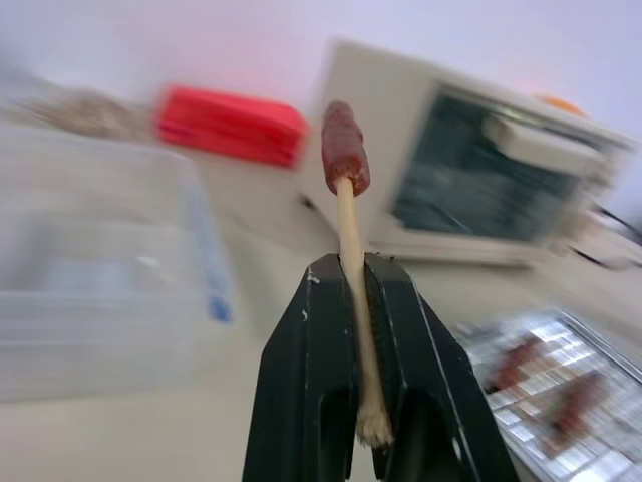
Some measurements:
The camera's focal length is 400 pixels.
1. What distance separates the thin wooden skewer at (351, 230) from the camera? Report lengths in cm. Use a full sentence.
From where the picture was taken, the thin wooden skewer at (351, 230) is about 10.1 cm away.
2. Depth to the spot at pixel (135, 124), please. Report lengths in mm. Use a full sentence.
The distance from the camera to the spot at pixel (135, 124) is 538 mm.
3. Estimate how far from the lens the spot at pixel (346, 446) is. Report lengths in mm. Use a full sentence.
Seen from the camera, the spot at pixel (346, 446) lies at a depth of 61 mm.
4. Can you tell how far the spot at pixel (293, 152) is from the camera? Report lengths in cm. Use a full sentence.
The spot at pixel (293, 152) lies at roughly 56.9 cm from the camera.
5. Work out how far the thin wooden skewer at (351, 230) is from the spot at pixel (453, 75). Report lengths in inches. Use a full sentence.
As the crow flies, the thin wooden skewer at (351, 230) to the spot at pixel (453, 75) is 9.9 in.
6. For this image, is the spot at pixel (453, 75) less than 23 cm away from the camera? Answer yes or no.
no
